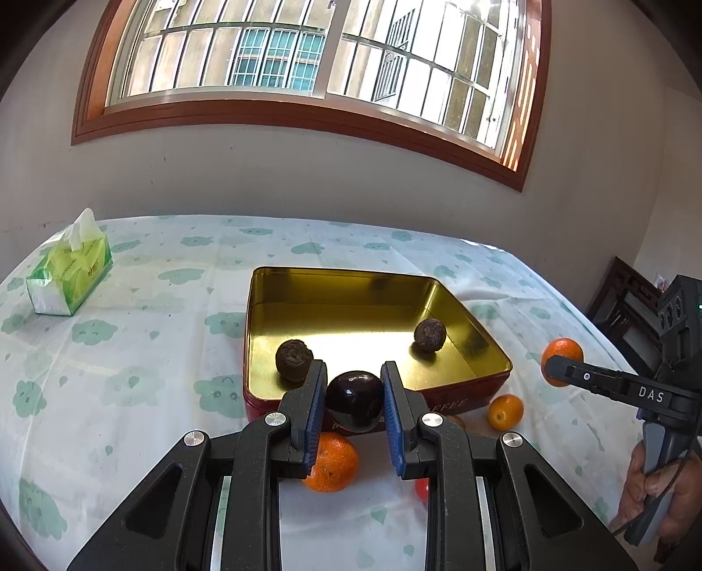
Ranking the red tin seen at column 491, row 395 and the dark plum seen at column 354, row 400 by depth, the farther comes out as the red tin.
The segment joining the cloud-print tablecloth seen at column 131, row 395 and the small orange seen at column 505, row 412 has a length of 0.328 m.
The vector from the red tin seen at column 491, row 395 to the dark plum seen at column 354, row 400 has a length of 0.188 m.
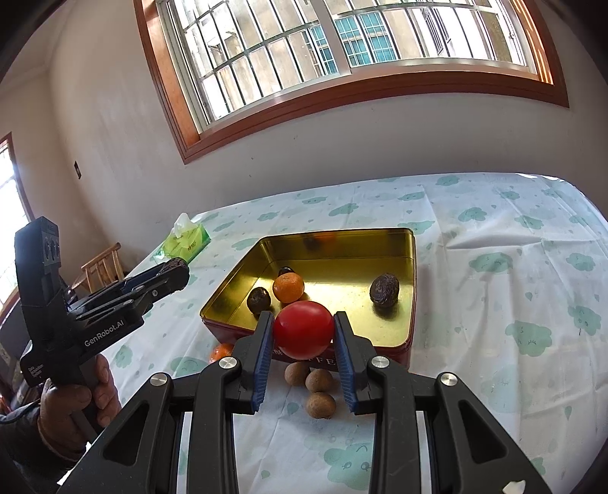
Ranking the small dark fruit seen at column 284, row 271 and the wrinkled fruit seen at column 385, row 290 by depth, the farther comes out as the small dark fruit.
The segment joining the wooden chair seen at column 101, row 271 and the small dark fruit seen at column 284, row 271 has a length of 1.420 m.
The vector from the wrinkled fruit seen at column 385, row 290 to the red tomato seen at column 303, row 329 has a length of 0.160 m.
